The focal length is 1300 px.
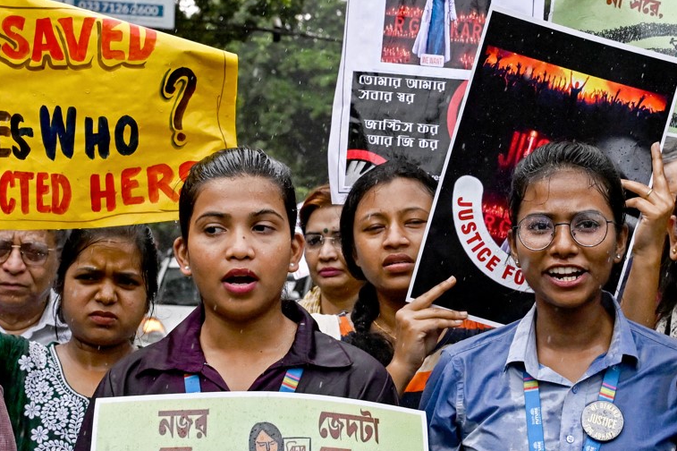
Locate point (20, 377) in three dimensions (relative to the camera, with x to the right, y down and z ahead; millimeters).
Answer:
(-910, 435, 3744)

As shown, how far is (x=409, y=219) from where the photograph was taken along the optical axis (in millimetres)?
3911

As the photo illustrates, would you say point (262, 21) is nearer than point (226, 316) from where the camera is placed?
No

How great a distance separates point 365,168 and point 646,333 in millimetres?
1566

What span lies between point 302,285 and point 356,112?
26.6ft

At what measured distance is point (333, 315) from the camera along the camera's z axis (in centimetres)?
490

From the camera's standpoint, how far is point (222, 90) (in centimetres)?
416

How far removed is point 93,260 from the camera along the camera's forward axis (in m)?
3.98

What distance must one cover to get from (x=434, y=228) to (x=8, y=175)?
138cm

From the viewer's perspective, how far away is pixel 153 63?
413 cm

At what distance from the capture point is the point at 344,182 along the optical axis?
4363 mm

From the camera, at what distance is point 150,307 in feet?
13.8

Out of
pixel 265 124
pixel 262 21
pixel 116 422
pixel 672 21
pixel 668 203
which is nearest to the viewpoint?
pixel 116 422

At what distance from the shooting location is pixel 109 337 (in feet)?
12.6

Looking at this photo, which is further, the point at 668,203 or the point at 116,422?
the point at 668,203

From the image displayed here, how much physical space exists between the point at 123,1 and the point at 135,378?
1284cm

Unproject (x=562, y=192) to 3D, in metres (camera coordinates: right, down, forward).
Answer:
(0.53, -0.08, 3.04)

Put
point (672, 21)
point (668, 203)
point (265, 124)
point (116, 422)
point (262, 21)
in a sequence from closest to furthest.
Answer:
1. point (116, 422)
2. point (668, 203)
3. point (672, 21)
4. point (262, 21)
5. point (265, 124)

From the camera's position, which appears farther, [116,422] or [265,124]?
[265,124]

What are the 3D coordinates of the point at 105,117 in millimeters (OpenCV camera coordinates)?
(-728, -335, 4108)

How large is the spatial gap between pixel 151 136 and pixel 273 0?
50.3ft

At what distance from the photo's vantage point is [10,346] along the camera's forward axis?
3789 mm

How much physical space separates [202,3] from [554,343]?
644 inches
